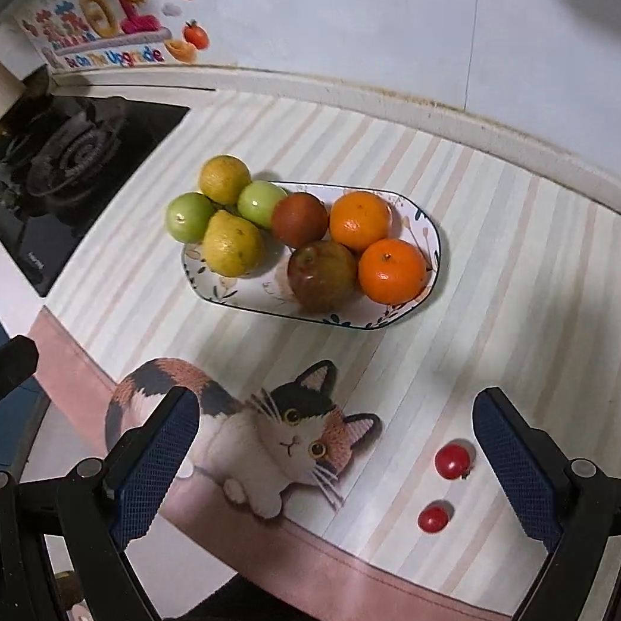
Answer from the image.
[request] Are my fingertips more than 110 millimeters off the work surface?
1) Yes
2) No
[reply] 1) Yes
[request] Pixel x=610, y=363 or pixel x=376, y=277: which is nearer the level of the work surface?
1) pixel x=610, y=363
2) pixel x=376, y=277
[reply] 1) pixel x=610, y=363
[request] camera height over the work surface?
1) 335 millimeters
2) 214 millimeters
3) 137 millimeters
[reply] 1) 335 millimeters
